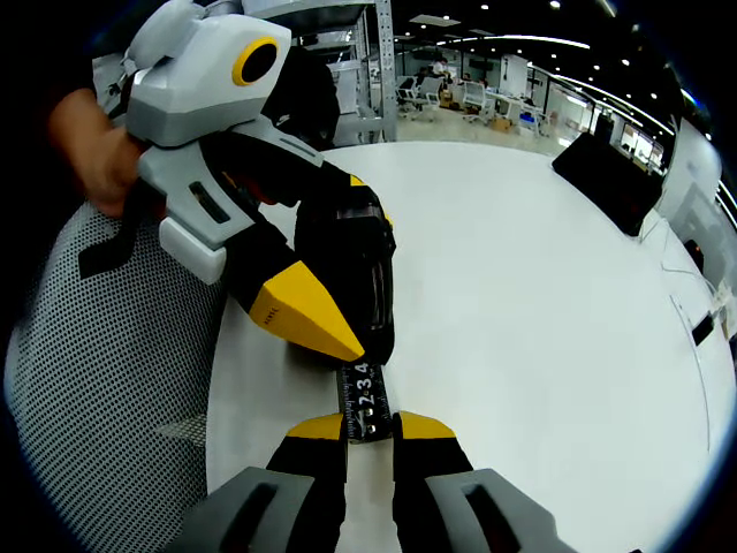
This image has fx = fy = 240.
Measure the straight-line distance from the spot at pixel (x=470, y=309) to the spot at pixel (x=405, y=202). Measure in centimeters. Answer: 14.8 cm
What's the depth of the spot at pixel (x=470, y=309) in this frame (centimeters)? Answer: 17.0 cm
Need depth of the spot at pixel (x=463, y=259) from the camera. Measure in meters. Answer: 0.200 m
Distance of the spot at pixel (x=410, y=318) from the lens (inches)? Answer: 6.6 in
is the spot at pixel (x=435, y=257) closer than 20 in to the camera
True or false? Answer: True
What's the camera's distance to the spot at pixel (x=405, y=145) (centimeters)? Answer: 39.1 cm
